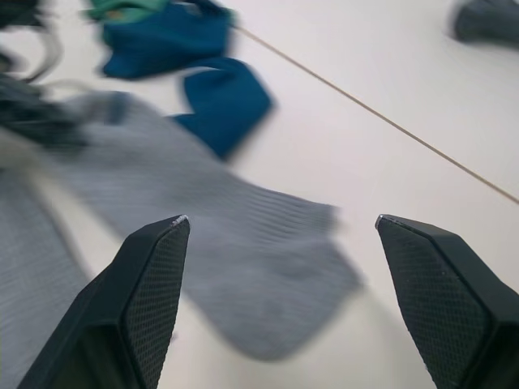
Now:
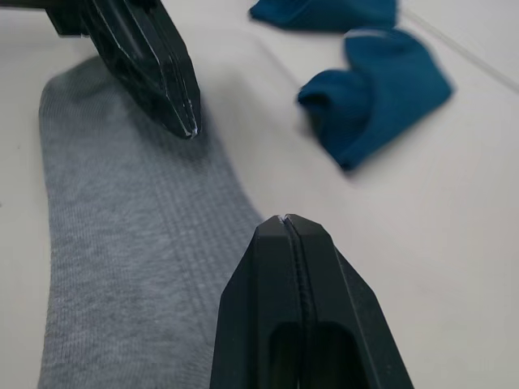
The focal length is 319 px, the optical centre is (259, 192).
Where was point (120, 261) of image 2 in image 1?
out of view
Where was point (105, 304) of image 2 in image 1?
out of view
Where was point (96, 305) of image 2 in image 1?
out of view
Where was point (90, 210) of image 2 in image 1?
out of view
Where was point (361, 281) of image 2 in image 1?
on the gripper
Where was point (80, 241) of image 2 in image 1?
out of view
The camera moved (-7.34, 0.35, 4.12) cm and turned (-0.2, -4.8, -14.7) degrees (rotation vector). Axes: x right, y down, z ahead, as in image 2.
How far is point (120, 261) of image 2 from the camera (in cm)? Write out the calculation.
Match in image 1: out of view, so can't triangulate
Depth by eye ≈ 10.7 cm
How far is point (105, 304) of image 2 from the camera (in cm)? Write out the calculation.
Match in image 1: out of view, so can't triangulate
Depth by eye ≈ 9.8 cm
